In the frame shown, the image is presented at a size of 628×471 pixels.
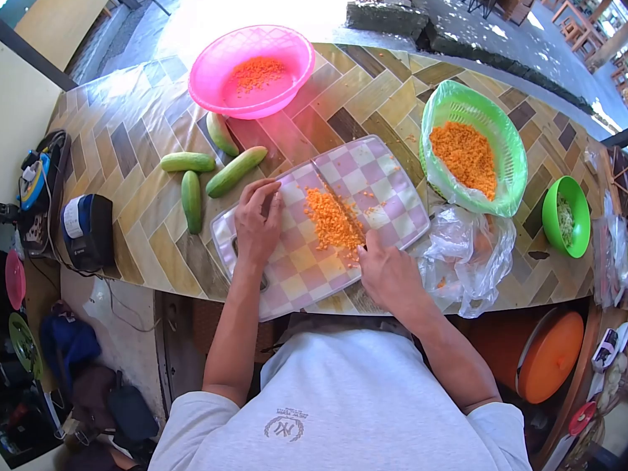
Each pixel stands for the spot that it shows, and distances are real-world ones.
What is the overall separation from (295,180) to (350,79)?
0.27 m

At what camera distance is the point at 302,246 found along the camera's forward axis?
17.07 inches

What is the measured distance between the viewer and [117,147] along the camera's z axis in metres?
0.47

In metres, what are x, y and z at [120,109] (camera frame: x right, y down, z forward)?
(-0.523, -0.339, 0.488)

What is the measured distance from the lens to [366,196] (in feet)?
1.44

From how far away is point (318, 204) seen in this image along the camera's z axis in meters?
0.43

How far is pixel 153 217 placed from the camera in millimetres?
453

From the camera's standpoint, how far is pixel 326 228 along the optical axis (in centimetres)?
43.7

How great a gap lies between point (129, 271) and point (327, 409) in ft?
1.53

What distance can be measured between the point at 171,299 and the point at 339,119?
2.374ft

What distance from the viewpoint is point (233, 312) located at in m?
0.38

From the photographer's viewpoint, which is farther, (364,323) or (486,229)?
(364,323)

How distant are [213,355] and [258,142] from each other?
39.4cm

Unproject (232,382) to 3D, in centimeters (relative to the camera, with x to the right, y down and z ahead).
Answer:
(-12.8, 23.8, 35.1)

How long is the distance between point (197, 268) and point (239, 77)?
420 mm

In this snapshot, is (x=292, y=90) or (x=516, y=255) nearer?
(x=292, y=90)

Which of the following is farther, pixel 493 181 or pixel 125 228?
pixel 125 228

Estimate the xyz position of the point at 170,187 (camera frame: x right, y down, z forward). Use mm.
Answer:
(-292, -97, 460)

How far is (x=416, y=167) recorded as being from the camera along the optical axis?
46.4cm

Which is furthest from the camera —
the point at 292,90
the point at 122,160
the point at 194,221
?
the point at 122,160

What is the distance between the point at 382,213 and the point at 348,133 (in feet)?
0.56

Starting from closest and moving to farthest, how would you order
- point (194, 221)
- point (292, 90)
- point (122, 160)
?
1. point (292, 90)
2. point (194, 221)
3. point (122, 160)

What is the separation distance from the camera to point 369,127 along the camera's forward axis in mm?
470
